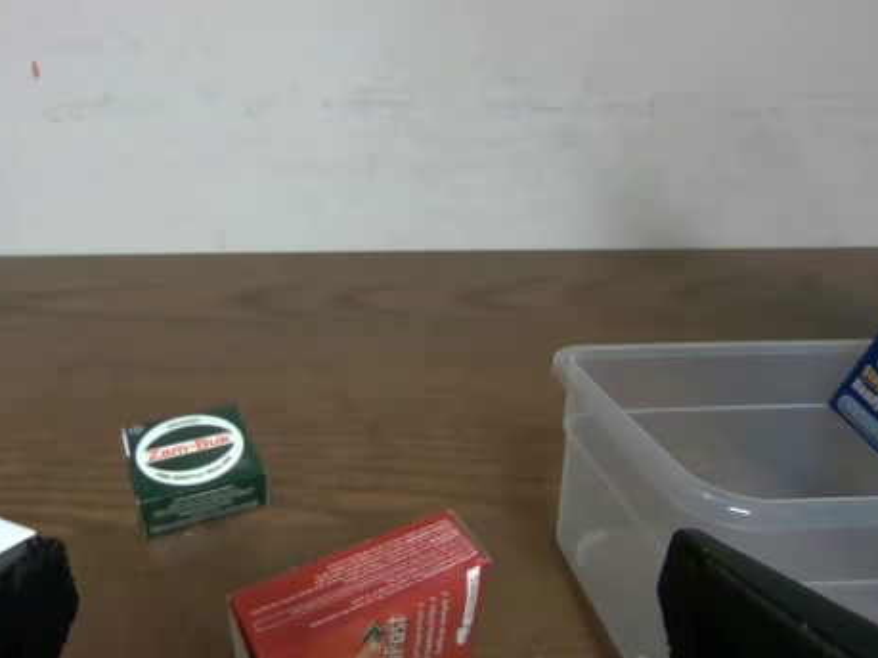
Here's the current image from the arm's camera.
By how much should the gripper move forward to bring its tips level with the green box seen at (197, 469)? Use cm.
18.3
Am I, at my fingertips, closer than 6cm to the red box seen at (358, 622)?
no
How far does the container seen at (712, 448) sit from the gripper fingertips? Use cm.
26.2
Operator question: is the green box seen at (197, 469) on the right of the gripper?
no
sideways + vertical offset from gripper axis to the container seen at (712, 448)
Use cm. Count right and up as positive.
(17.1, -10.1)
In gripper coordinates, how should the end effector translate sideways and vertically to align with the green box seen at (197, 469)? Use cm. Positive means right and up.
(-7.8, -12.2)
